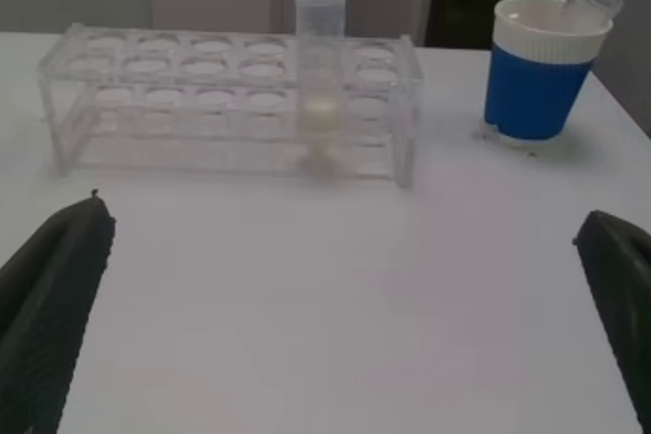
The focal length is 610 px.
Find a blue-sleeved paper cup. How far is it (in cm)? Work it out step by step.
Pixel: (544, 55)
Endpoints: (492, 49), (577, 89)
Size in pixels = sqrt((577 - 492)**2 + (89 - 49)**2) = 94 px
Actual size ~ 6.5 cm
Depth = focal length * actual size / size in pixels = 610 * 6.5 / 94 = 42.2 cm
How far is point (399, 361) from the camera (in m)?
0.298
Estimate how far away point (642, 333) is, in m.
0.098
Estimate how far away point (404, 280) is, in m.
0.343
